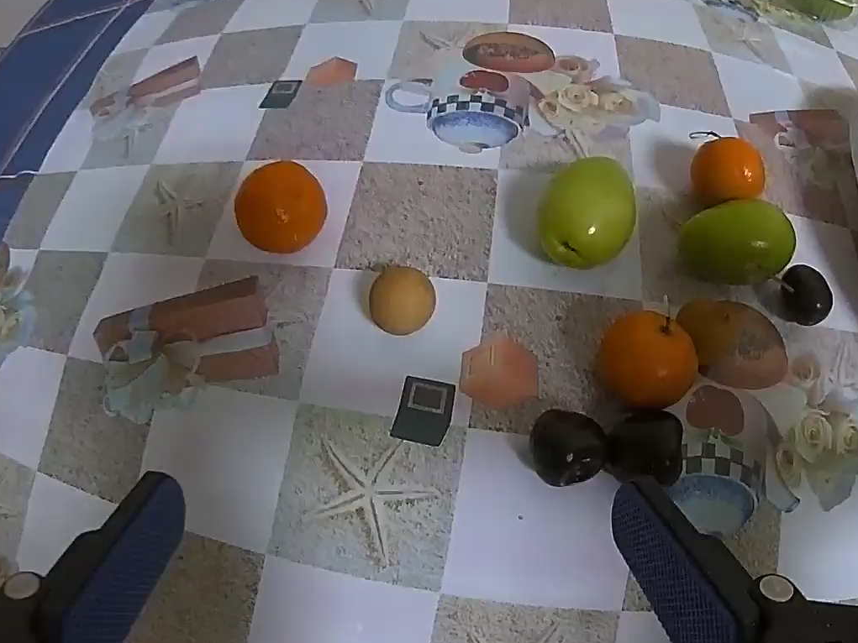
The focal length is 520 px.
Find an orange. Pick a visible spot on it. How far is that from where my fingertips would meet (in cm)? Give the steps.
Where the fingertips would meet: at (393, 459), depth ≈ 13.1 cm
Orange: at (280, 201), depth ≈ 20.2 cm
Forward = object depth - fingertip depth = 20.2 - 13.1 = 7.1 cm
Right of the fingertips ≈ -4.6 cm
Down from the fingertips ≈ -8.5 cm
Total distance = sqrt(forward^2 + right^2 + down^2) = sqrt(7.1^2 + (-4.6)^2 + (-8.5)^2) = 12.0 cm
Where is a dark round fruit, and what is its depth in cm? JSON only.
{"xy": [569, 447], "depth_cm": 15.7}
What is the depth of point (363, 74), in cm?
27.1
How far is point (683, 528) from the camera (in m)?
0.08
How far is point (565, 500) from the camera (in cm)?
17.0
